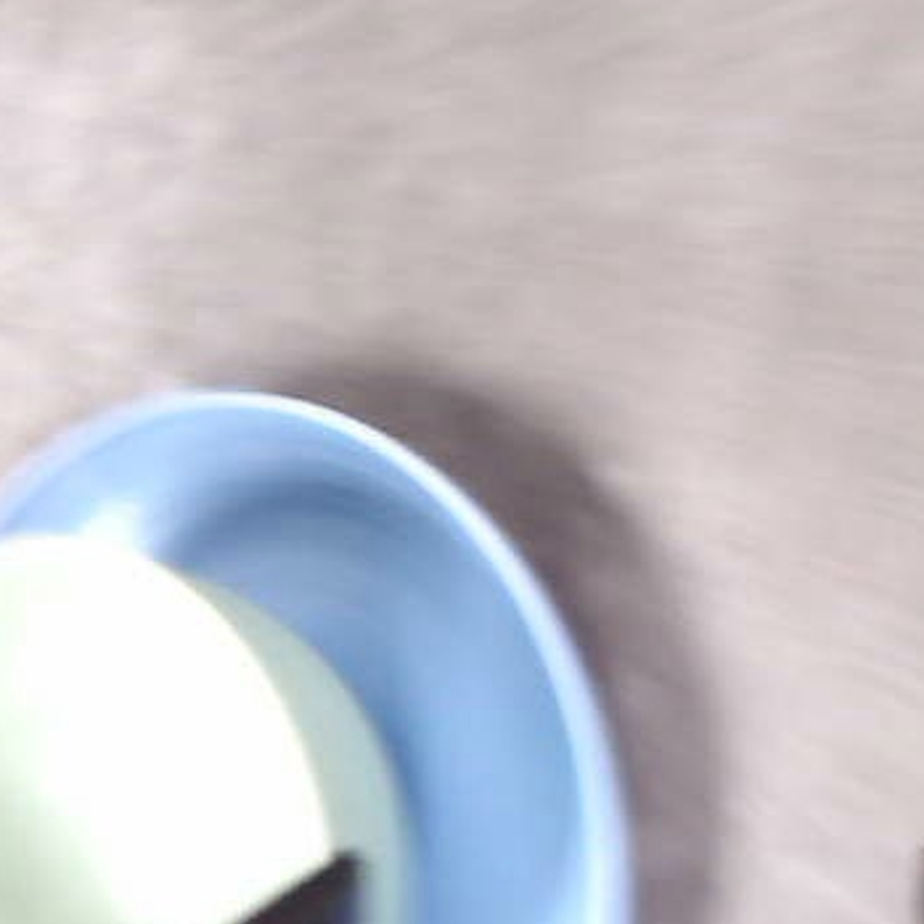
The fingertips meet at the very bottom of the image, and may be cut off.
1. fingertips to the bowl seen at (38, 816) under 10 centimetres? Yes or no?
no
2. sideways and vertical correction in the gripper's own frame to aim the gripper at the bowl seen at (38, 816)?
13.3 centimetres left, 6.8 centimetres down
